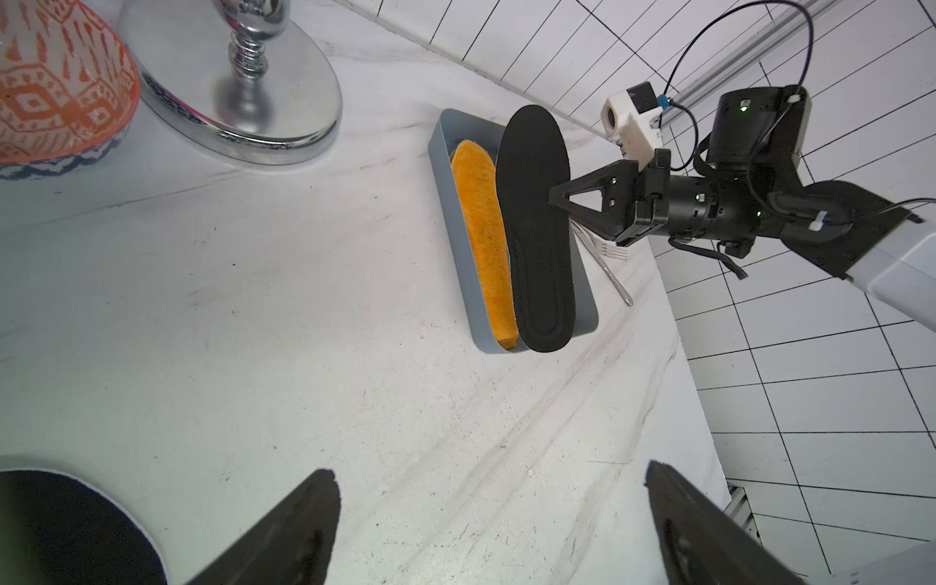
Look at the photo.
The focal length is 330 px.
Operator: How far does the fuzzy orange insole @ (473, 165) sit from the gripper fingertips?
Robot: Approximately 14.0 inches.
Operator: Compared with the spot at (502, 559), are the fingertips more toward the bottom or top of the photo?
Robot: Top.
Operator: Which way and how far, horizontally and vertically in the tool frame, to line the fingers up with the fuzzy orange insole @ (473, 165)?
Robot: Left 0.3 inches and up 1.5 inches.
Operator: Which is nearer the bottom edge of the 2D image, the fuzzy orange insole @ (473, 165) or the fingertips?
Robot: The fingertips.
